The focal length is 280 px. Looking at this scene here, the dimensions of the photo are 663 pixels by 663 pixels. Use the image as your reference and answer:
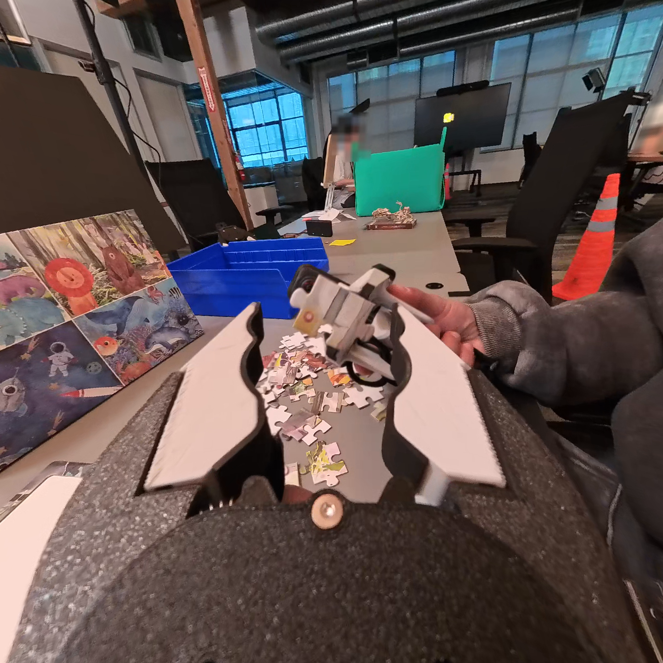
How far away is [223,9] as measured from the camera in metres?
4.090

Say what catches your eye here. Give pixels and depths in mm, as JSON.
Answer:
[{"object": "grey table", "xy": [362, 448], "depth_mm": 267}, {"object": "grey sleeve", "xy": [559, 333], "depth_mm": 272}]

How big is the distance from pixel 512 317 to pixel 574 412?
0.156 m

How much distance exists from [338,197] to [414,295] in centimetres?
187.1

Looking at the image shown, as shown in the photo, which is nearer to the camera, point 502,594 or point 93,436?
point 502,594

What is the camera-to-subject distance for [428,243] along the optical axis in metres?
0.839

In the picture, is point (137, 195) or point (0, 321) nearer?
point (0, 321)

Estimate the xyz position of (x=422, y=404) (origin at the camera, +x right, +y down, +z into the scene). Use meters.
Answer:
(0.026, 0.021, 0.079)

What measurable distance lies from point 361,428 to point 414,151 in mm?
1274

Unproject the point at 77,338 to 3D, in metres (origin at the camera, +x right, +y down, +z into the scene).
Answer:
(-0.324, 0.009, 0.356)

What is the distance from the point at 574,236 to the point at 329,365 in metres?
3.740

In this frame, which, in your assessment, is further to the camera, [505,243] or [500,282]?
[505,243]

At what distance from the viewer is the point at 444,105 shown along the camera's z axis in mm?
4888

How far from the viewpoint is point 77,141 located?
1.384 ft

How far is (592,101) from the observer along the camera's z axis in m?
4.925

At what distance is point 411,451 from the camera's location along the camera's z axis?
6.8cm

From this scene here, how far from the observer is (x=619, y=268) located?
0.291 meters

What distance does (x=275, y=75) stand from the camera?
4924mm
